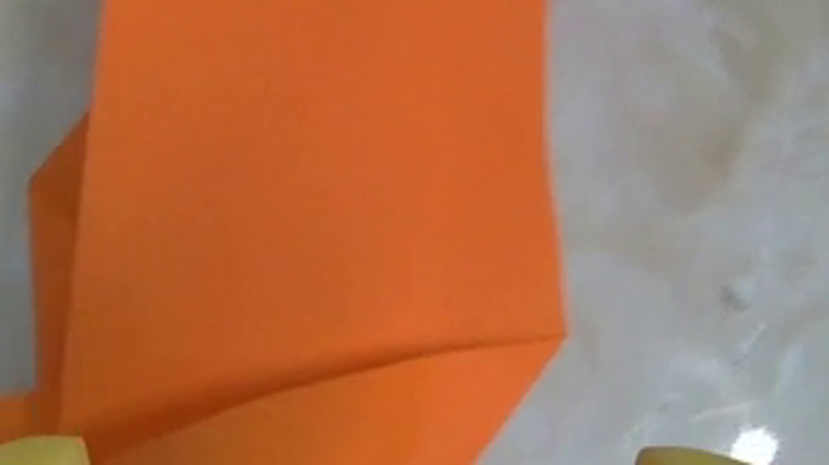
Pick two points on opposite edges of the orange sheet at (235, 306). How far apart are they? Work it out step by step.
Physical size ~ 9.4 cm
Endpoints: (32, 253), (528, 384)
Apparent size = sqrt((528 - 32)**2 + (384 - 253)**2) = 513 px
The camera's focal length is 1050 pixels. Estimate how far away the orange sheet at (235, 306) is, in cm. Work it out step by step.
Distance = focal length * physical size / apparent size = 1050 * 9.4 / 513 = 19.2 cm
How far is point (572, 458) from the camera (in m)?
0.196
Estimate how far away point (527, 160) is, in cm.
21.5
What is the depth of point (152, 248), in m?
0.186
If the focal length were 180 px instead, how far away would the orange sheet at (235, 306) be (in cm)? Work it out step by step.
Distance = focal length * physical size / apparent size = 180 * 9.4 / 513 = 3.3 cm
